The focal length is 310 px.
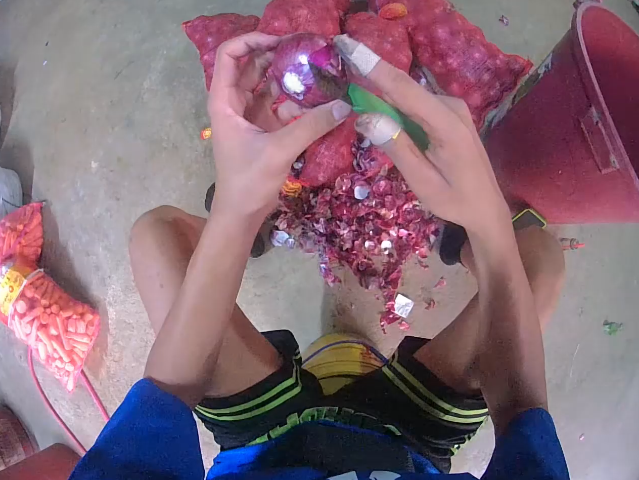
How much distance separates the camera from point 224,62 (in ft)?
0.660

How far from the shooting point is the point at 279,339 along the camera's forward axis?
50.4 cm

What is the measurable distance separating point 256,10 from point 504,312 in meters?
1.144

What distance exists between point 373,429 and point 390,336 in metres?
0.458

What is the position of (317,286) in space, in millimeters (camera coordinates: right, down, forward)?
(-4, 123, 831)

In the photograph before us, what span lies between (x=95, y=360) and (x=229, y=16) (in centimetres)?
123.0

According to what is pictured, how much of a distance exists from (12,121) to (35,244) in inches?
31.90

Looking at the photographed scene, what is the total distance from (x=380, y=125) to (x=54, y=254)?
4.143 feet

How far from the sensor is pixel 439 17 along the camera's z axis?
662 mm

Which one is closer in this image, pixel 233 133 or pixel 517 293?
pixel 233 133

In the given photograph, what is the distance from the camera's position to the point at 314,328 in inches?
33.13

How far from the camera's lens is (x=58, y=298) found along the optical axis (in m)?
0.766

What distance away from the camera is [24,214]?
2.495ft

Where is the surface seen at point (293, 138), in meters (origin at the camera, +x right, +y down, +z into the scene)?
(-0.017, -0.071, 0.211)

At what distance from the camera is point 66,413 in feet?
2.838

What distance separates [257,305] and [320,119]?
0.710 metres

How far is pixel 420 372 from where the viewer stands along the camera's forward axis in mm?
405

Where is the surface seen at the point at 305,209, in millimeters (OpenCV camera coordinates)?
(-36, -81, 821)

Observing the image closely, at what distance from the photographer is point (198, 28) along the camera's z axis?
2.296ft
